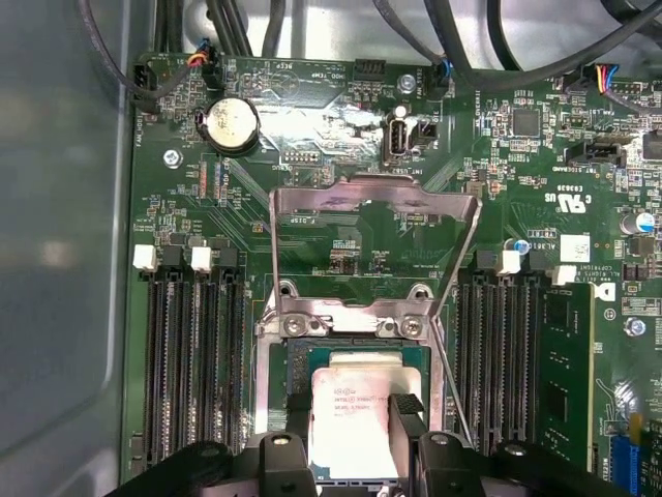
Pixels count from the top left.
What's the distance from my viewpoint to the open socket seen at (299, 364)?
Around 16.4 centimeters.
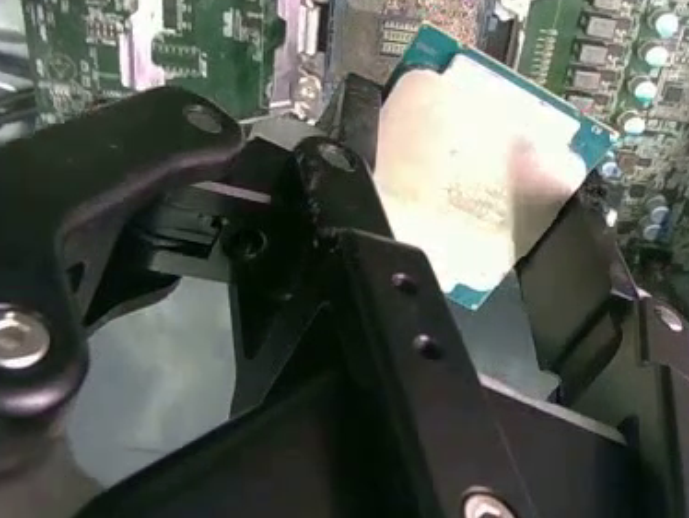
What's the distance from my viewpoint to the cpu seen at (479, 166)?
Around 14.1 centimeters.
